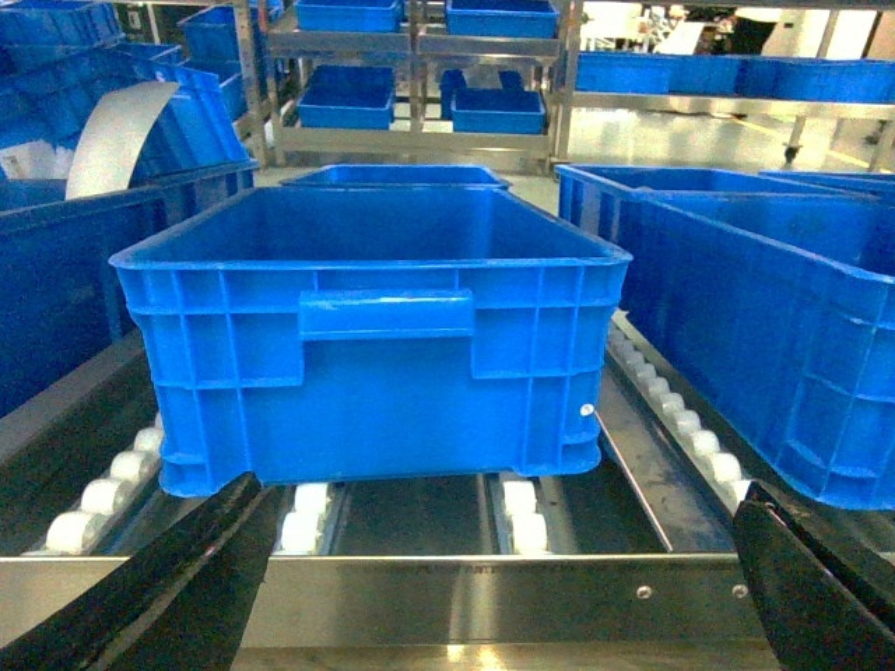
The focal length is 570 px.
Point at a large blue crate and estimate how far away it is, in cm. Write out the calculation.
Location: (353, 334)
Edge pixels: (147, 347), (609, 319)
Size in the image = √((609 - 147)² + (347 - 319)²) = 463 px
Real size ≈ 28.5 cm
Depth = focal length · real size / size in the image = 570 · 28.5 / 463 = 35.1 cm
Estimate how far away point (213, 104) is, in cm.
96.0
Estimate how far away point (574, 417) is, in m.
0.394
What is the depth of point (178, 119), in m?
0.823
